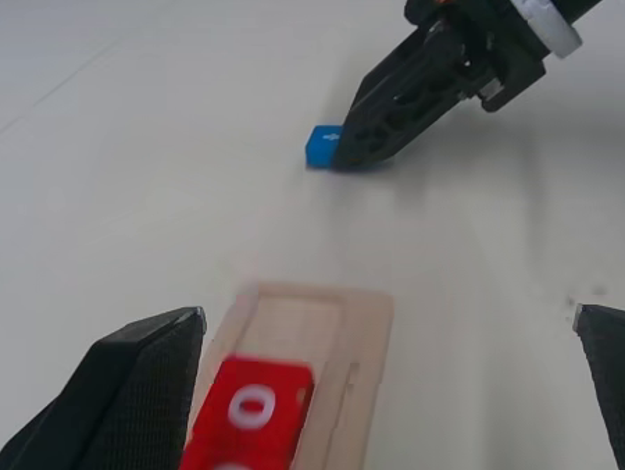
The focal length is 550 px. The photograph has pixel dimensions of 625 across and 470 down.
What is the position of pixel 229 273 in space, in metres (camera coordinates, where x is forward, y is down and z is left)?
(0.227, 0.016, 0.033)

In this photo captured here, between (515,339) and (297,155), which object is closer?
(515,339)

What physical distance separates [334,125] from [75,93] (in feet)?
0.657

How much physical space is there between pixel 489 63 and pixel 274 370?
14.3 centimetres

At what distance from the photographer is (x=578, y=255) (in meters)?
0.211

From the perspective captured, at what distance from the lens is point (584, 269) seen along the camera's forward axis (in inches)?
8.08

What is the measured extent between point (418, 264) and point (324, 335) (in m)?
0.051

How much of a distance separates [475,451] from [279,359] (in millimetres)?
70

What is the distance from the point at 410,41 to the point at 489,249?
0.312 feet

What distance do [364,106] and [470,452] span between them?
0.509ft

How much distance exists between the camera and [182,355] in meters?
0.094

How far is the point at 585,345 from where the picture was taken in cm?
9.9

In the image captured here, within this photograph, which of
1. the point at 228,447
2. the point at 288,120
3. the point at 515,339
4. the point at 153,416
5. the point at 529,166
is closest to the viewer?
the point at 153,416

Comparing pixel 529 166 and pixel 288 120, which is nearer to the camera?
pixel 529 166

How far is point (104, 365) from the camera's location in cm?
7.4

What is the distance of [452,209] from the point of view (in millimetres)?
240

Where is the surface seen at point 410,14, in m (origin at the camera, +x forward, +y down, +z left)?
(0.237, -0.093, -0.042)

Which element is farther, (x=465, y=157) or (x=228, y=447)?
(x=465, y=157)

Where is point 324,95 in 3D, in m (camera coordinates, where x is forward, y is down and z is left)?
(0.337, -0.083, -0.007)

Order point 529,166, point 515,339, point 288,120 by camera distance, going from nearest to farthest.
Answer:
point 515,339 < point 529,166 < point 288,120

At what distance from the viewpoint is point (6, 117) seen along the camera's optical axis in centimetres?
36.5

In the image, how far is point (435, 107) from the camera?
236 millimetres

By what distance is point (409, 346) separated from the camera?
18.7cm
